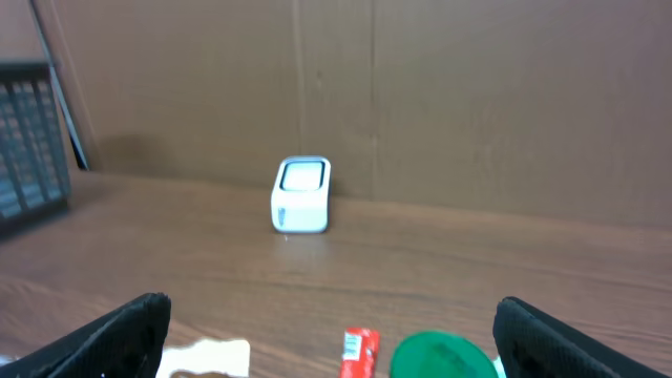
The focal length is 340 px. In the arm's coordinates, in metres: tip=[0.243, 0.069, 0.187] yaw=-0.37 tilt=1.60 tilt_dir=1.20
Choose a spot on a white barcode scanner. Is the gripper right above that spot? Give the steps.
White barcode scanner: pixel (299, 195)
Where the gripper would land: below the picture
Offset right in the picture ≈ -0.060 m
Offset up in the picture ≈ 0.418 m
Picture right, in the arm's axes = (cos(yaw), sin(yaw)) = (cos(-0.37), sin(-0.37)) = (0.932, -0.362)
Picture up, in the arm's axes = (-sin(yaw), cos(yaw)) = (0.362, 0.932)
Move = offset right * picture right + offset up * picture up = -0.060 * (0.932, -0.362) + 0.418 * (0.362, 0.932) = (0.095, 0.411) m
New position = tip + move = (0.243, 0.069) + (0.095, 0.411) = (0.338, 0.480) m
Distance to move = sqrt(0.095^2 + 0.411^2) = 0.422 m
Lined up (within 0.02 m)? 0.422 >= 0.02, so no
